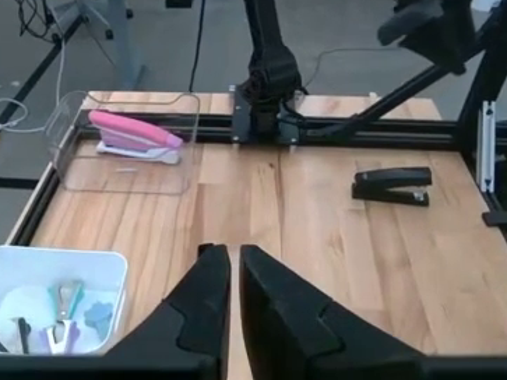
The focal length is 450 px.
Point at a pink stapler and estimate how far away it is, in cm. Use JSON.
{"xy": [133, 139], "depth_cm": 81.9}
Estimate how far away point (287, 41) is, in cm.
313.3
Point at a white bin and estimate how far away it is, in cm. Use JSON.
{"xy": [16, 274], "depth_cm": 61.9}
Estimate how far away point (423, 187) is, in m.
0.753
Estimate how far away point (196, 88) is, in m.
2.750
